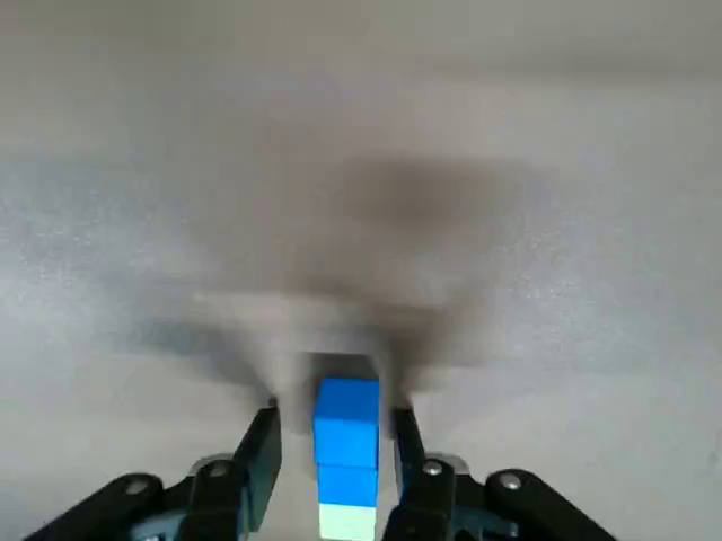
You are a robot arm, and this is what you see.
Break down the path from the hand to the blue cube at x=346, y=419 into its three gripper-frame parts. (Unit: centimeters)
Right by 0.4 cm / up by 1.5 cm / back by 2.7 cm.
